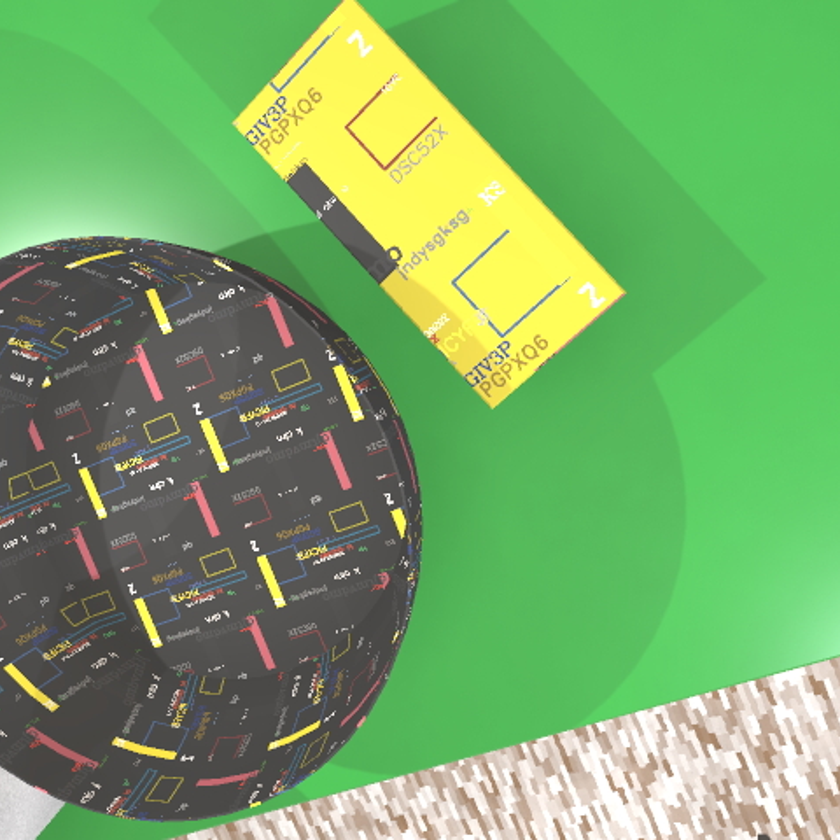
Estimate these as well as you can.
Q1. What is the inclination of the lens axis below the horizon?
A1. Around 77°.

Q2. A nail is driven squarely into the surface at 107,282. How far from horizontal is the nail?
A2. Around 16°.

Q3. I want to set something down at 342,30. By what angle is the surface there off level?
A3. Around 0°.

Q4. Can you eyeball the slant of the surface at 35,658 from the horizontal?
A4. Around 78°.

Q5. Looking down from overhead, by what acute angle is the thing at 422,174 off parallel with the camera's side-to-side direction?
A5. Around 47°.

